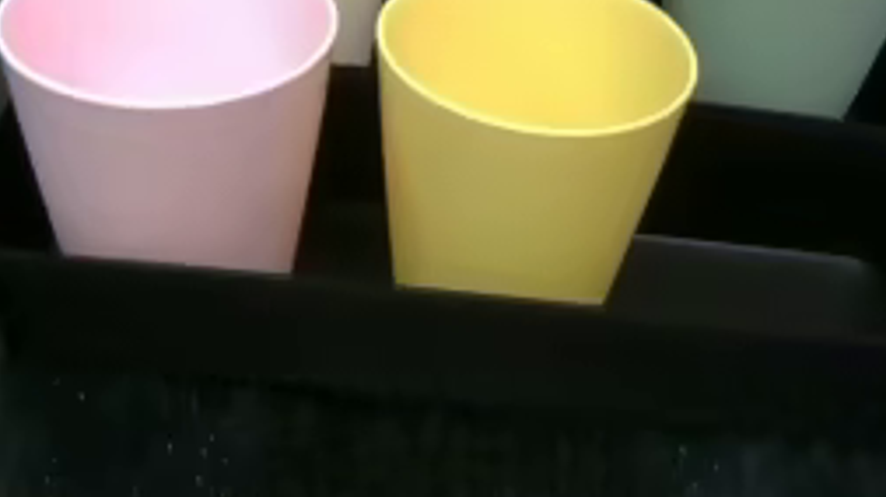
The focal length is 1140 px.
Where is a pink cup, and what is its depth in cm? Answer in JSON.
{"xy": [162, 33], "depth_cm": 29.3}
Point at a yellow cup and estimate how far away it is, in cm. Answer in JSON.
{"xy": [537, 61], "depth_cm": 29.4}
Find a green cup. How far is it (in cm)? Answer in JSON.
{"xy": [786, 8], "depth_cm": 33.2}
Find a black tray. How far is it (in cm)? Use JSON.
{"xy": [779, 208], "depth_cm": 34.4}
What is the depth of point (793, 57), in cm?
34.2
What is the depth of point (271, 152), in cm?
26.0
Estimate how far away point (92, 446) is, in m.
0.269
